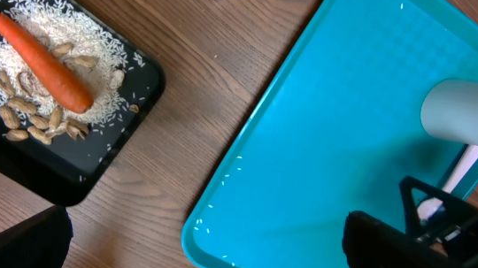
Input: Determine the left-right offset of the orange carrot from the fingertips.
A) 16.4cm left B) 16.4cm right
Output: A) 16.4cm left
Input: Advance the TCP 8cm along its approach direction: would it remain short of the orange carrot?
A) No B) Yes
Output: B) Yes
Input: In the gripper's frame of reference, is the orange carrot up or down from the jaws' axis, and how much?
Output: 0.5cm up
